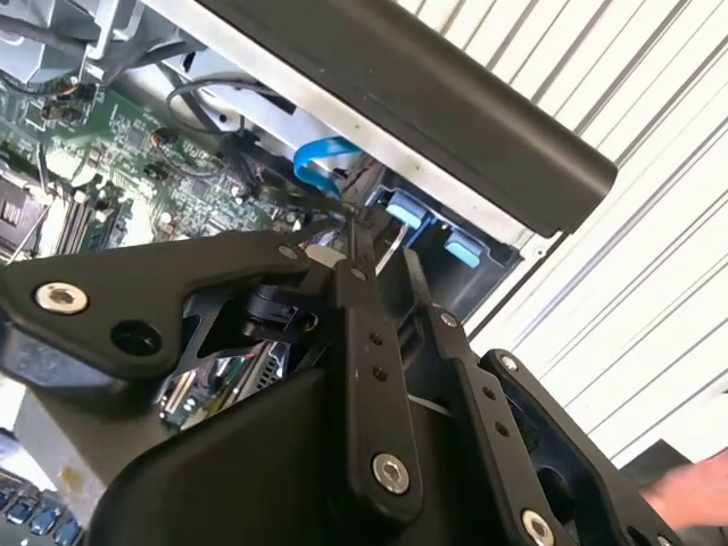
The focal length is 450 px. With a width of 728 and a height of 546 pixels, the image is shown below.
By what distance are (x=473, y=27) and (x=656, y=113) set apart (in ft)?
0.452

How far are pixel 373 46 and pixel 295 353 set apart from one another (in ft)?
0.376

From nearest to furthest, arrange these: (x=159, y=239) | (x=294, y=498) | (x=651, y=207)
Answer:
(x=294, y=498) → (x=651, y=207) → (x=159, y=239)

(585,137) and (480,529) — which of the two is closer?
(480,529)

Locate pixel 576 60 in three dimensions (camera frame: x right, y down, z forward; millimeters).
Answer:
(141, -138, 294)

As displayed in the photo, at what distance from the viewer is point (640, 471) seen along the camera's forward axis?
23.54 inches

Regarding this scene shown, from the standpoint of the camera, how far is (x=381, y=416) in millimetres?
75

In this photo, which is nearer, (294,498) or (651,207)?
(294,498)

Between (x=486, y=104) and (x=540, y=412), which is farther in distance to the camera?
(x=486, y=104)

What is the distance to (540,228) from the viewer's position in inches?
7.05

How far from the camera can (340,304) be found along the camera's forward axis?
10.7 cm

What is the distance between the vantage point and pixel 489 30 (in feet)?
0.955

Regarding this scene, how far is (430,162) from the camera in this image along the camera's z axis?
0.175 m

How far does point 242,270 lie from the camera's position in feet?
0.324

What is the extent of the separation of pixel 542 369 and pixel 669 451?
31.3 cm

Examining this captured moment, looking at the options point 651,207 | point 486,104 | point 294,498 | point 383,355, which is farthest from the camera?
point 651,207

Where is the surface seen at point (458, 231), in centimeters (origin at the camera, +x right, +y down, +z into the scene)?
(4.3, -1.8, 20.1)

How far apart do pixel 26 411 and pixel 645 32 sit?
359 millimetres

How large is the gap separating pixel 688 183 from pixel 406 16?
0.883ft

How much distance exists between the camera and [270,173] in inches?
12.92

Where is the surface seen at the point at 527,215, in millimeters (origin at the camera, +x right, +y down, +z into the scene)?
(65, -22, 178)

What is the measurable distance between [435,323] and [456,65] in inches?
3.99

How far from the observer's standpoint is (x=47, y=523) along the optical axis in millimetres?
358
